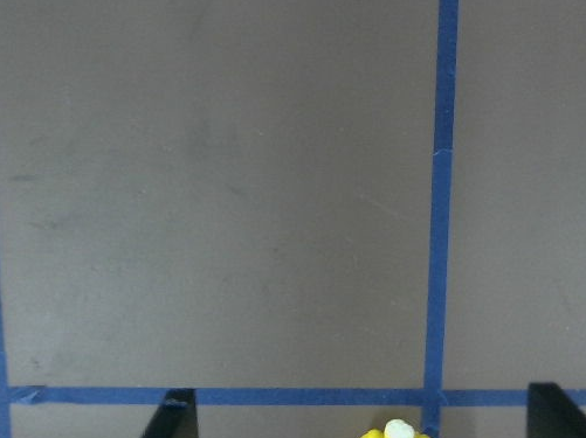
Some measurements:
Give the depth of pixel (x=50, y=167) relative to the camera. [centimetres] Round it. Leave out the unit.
29
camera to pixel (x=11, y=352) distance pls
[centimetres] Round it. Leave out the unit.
30
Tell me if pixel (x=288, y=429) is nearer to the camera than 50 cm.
Yes.
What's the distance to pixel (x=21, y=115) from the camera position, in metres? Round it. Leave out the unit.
0.28
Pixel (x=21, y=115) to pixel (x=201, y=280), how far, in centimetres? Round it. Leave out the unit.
13
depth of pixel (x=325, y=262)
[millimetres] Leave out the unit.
290
